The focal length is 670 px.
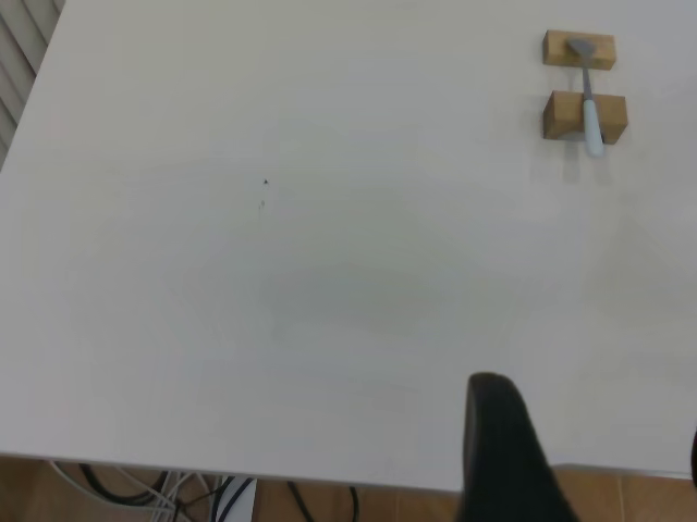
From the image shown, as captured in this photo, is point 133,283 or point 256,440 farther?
point 133,283

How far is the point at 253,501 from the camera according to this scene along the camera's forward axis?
51.59 inches

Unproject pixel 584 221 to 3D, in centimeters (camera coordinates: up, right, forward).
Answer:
(4.0, 18.9, 55.6)

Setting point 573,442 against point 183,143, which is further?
point 183,143

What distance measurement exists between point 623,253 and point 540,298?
8.3 cm

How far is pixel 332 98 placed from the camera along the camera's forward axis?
612mm

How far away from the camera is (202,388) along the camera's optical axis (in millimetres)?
479

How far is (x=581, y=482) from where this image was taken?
4.437 ft

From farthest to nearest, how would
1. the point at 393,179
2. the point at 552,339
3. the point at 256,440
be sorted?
1. the point at 393,179
2. the point at 552,339
3. the point at 256,440

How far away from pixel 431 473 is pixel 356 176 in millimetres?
253

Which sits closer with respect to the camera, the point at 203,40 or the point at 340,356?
the point at 340,356

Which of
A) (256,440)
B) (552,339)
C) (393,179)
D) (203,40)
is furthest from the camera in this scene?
(203,40)

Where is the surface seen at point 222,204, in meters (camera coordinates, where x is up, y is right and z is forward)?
(0.053, -0.111, 0.554)

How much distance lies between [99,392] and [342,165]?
26.5 centimetres

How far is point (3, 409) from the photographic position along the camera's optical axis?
18.45 inches

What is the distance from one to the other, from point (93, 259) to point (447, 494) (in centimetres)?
32.0

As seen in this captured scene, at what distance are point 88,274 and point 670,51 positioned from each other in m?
0.57

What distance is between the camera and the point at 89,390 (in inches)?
18.77

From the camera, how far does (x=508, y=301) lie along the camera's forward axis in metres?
0.52

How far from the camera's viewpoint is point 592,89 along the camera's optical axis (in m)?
0.63

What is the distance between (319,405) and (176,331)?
12.2cm

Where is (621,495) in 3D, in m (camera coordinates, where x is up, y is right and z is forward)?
(-0.453, 0.528, 1.342)

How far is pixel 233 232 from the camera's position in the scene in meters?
0.54
